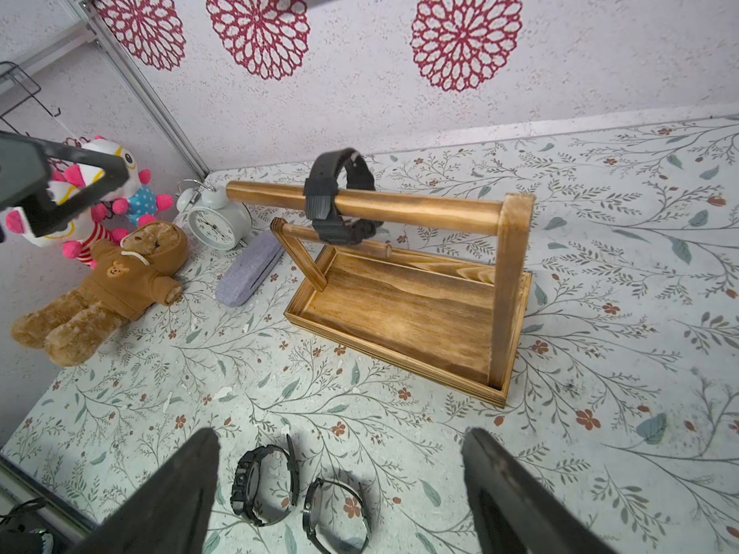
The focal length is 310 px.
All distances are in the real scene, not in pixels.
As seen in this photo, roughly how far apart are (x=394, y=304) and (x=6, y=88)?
764 mm

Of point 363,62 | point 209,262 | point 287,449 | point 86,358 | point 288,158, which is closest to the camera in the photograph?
point 287,449

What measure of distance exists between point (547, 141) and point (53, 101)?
0.937 m

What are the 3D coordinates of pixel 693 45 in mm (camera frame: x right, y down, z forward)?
(450, -302, 471)

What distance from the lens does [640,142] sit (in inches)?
19.79

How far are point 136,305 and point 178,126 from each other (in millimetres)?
503

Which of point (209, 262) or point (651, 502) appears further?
point (209, 262)

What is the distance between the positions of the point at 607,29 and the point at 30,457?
42.40 inches

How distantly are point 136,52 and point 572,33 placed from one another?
2.831ft

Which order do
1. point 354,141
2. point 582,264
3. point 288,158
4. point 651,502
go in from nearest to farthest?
point 651,502 → point 582,264 → point 354,141 → point 288,158

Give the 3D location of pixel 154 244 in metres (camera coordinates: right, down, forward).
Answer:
(-0.425, -0.060, 0.571)

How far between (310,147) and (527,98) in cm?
45.5

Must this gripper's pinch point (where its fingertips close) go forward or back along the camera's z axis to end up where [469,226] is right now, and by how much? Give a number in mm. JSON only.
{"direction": "forward", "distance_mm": 87}

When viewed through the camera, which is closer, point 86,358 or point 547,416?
point 547,416

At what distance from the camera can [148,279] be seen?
557 millimetres

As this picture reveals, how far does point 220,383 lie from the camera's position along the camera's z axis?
444mm

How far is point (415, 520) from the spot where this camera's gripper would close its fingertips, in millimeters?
276

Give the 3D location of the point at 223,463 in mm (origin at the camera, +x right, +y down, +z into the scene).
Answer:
(-186, 219, 379)

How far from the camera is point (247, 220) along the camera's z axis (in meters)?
0.591

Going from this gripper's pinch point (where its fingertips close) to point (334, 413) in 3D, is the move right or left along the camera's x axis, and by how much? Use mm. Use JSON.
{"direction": "left", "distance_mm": 36}

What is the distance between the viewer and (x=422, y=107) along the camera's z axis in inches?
24.20

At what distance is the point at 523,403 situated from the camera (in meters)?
0.342

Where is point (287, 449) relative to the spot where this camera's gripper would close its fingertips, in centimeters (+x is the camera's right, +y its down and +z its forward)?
(-9.2, 14.5, 27.4)

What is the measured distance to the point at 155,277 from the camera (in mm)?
566

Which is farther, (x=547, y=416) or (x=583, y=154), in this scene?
(x=583, y=154)

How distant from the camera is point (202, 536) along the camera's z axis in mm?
83

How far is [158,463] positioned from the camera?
399mm
